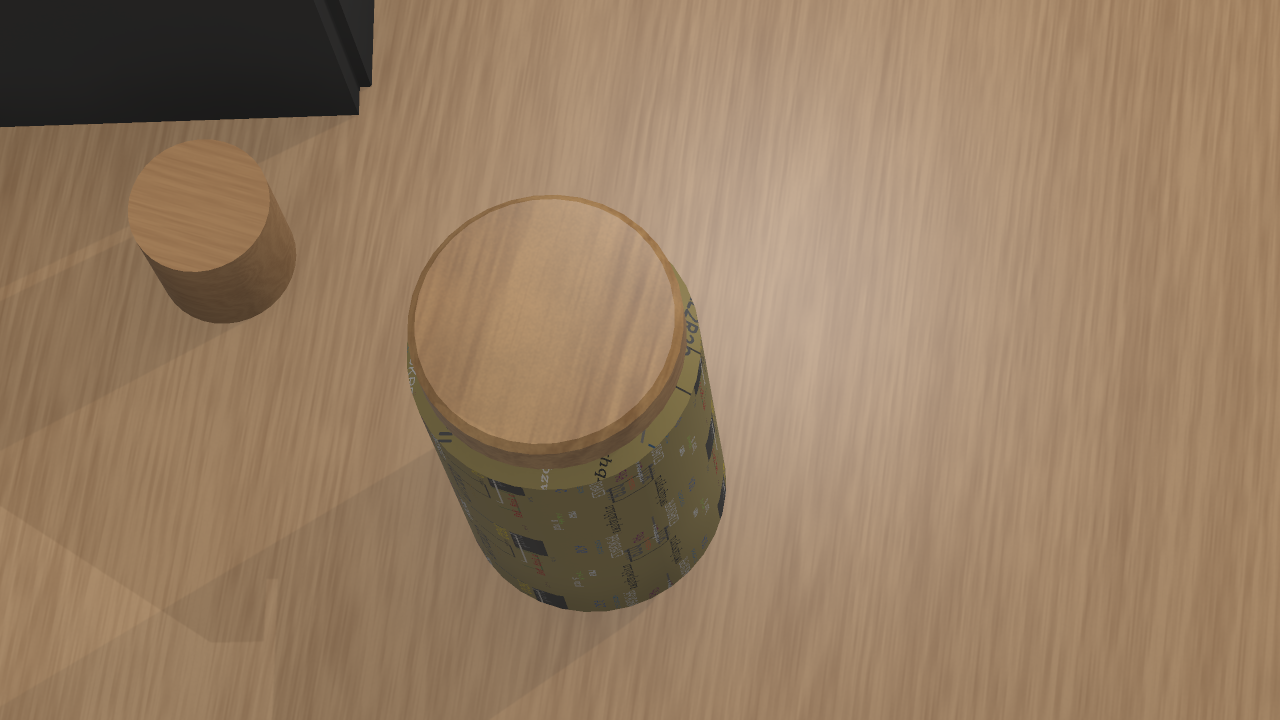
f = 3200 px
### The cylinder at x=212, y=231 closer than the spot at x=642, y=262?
Nope.

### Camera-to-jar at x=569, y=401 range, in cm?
75.6

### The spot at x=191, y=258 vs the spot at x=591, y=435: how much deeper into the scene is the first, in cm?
12.7

